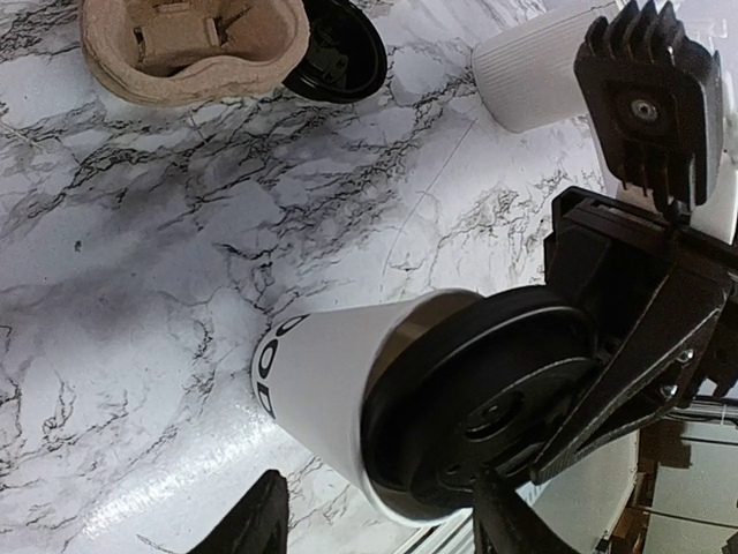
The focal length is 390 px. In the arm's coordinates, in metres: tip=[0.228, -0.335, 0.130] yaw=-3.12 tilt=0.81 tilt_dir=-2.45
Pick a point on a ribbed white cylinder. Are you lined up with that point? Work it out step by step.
Ribbed white cylinder: at (524, 66)
Where the gripper would land if lowered vertically: (357, 475)
Error right in the image ~ 0.223 m
Error up in the image ~ 0.251 m
Image right, in the arm's axes = (cos(yaw), sin(yaw)) = (cos(-3.12), sin(-3.12)) = (-1.000, -0.022)
Image up, in the arm's axes = (-sin(yaw), cos(yaw)) = (0.022, -1.000)
Move = error right * image right + error up * image up = 0.223 * (-1.000, -0.022) + 0.251 * (0.022, -1.000) = (-0.217, -0.256) m
Target = tip + move = (0.228, -0.335) + (-0.217, -0.256) = (0.011, -0.591) m
Distance to move = sqrt((-0.217)**2 + (-0.256)**2) = 0.336 m
Lined up (within 0.02 m)? 0.336 >= 0.02, so no
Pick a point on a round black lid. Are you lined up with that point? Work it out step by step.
Round black lid: at (341, 69)
Where the gripper would land if lowered vertically: (357, 475)
Error right in the image ~ 0.066 m (as if seen from straight overhead; perspective puts the point's pixel left of the landing spot)
Error up in the image ~ 0.202 m
Image right, in the arm's axes = (cos(yaw), sin(yaw)) = (cos(-3.12), sin(-3.12)) = (-1.000, -0.022)
Image up, in the arm's axes = (-sin(yaw), cos(yaw)) = (0.022, -1.000)
Move = error right * image right + error up * image up = 0.066 * (-1.000, -0.022) + 0.202 * (0.022, -1.000) = (-0.062, -0.203) m
Target = tip + move = (0.228, -0.335) + (-0.062, -0.203) = (0.166, -0.538) m
Distance to move = sqrt((-0.062)**2 + (-0.203)**2) = 0.212 m
Lined up (within 0.02 m)? 0.212 >= 0.02, so no
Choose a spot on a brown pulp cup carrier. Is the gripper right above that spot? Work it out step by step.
Brown pulp cup carrier: at (157, 52)
Where the gripper would land if lowered vertically: (357, 475)
Error right in the image ~ -0.052 m
Error up in the image ~ 0.173 m
Image right, in the arm's axes = (cos(yaw), sin(yaw)) = (cos(-3.12), sin(-3.12)) = (-1.000, -0.022)
Image up, in the arm's axes = (-sin(yaw), cos(yaw)) = (0.022, -1.000)
Move = error right * image right + error up * image up = -0.052 * (-1.000, -0.022) + 0.173 * (0.022, -1.000) = (0.056, -0.172) m
Target = tip + move = (0.228, -0.335) + (0.056, -0.172) = (0.284, -0.507) m
Distance to move = sqrt(0.056**2 + (-0.172)**2) = 0.181 m
Lined up (within 0.02 m)? 0.181 >= 0.02, so no
